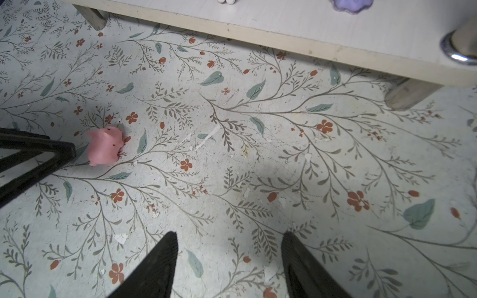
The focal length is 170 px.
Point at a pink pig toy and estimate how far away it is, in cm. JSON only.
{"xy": [106, 143], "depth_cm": 19.5}
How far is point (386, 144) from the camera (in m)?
0.171
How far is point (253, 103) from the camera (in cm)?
20.8
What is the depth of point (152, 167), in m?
0.203
